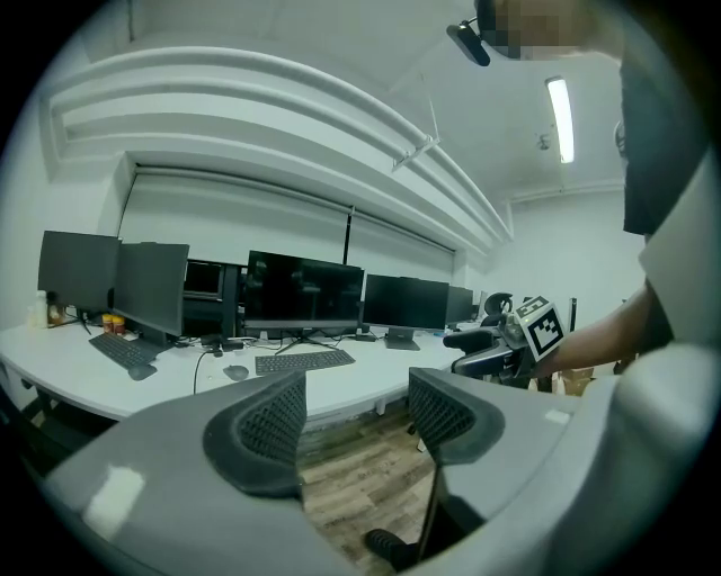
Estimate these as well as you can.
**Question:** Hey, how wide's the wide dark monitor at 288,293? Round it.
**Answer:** Around 35cm, I'd say.

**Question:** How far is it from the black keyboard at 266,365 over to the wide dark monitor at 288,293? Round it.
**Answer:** Straight line: 35cm.

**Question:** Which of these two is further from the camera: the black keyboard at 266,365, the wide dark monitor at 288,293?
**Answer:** The wide dark monitor is the more distant one.

